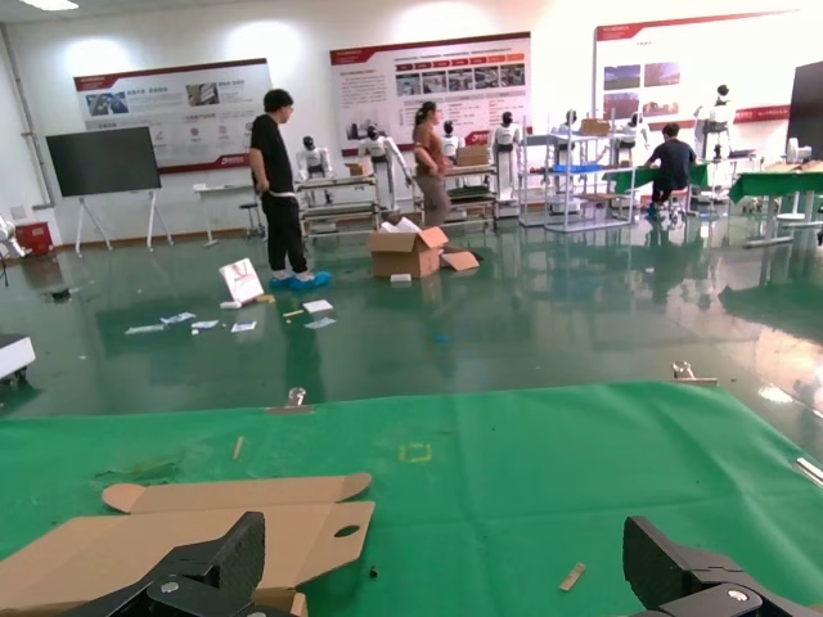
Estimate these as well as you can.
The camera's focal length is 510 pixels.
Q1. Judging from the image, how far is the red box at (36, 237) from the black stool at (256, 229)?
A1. roughly 2.853 metres

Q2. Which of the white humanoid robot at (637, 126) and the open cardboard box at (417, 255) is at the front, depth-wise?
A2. Should be the open cardboard box.

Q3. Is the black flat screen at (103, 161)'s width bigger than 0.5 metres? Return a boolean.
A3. True

